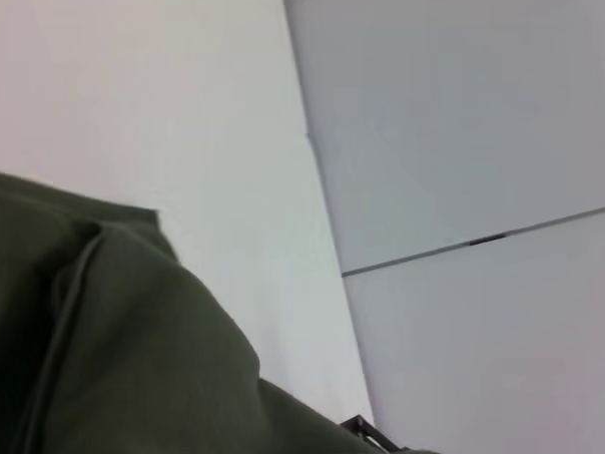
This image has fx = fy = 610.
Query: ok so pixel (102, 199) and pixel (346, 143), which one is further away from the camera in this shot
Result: pixel (346, 143)
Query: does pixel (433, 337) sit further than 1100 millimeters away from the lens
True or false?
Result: false
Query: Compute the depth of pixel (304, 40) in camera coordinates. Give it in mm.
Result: 806
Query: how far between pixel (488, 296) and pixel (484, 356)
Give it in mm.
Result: 68
